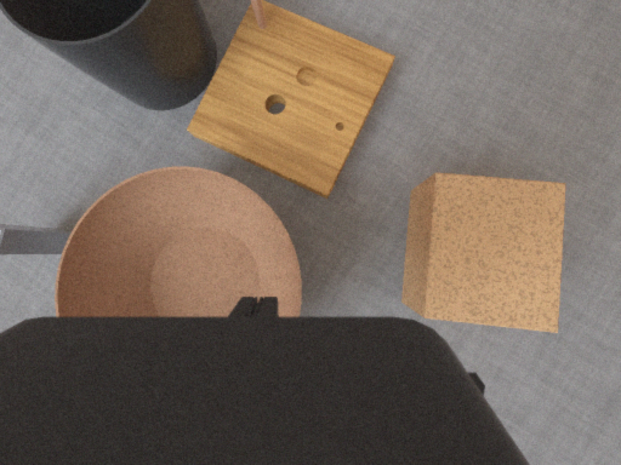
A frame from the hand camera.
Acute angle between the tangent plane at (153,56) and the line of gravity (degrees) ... 3
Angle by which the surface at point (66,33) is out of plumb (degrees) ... 4
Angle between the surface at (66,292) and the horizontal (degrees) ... 76
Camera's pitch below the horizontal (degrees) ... 85
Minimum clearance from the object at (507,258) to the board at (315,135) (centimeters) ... 4.7
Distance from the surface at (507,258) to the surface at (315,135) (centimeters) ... 12.7
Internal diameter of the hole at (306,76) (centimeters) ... 1.3
